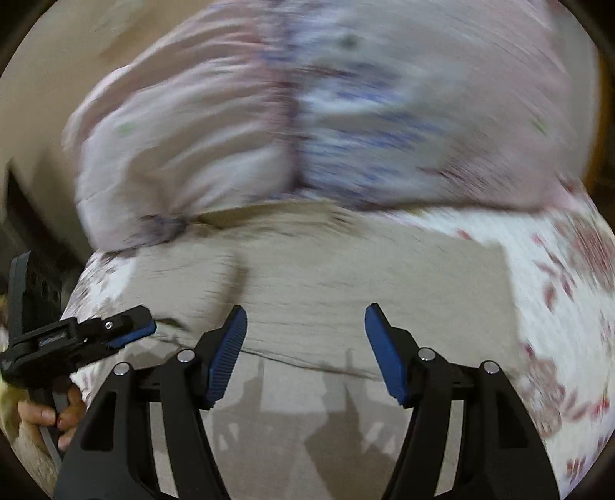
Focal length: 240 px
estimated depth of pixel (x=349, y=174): 0.27 metres.
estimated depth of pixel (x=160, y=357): 0.21 metres.
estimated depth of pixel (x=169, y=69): 0.19 metres.
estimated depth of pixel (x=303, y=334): 0.20 metres.
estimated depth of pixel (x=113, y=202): 0.29 metres.
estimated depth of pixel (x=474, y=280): 0.18 metres.
